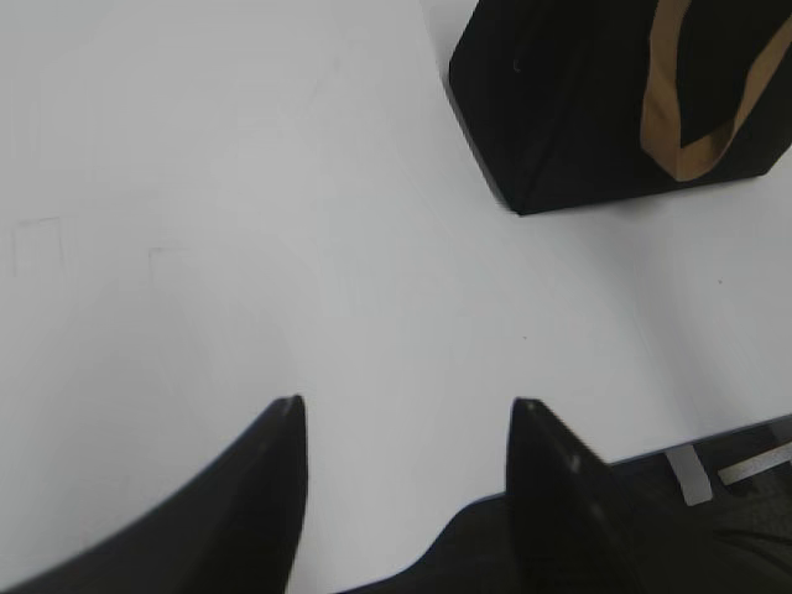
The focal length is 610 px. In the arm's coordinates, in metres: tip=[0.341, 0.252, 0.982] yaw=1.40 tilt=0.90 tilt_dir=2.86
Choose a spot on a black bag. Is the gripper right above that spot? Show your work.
Black bag: at (548, 74)
Where the gripper would land: (345, 559)
Gap right in the picture ≈ 0.091 m
Gap up in the picture ≈ 0.235 m
Picture right, in the arm's axes = (cos(yaw), sin(yaw)) = (cos(1.40), sin(1.40)) = (0.170, 0.985)
Picture up, in the arm's axes = (-sin(yaw), cos(yaw)) = (-0.985, 0.170)
Move = gap right × picture right + gap up × picture up = 0.091 × (0.170, 0.985) + 0.235 × (-0.985, 0.170) = (-0.216, 0.130) m
Goal = tip + move = (0.341, 0.252) + (-0.216, 0.130) = (0.125, 0.382) m
Length of the move = √((-0.216)² + 0.130²) = 0.252 m
Lined up (within 0.02 m)? 0.252 ≥ 0.02, so no
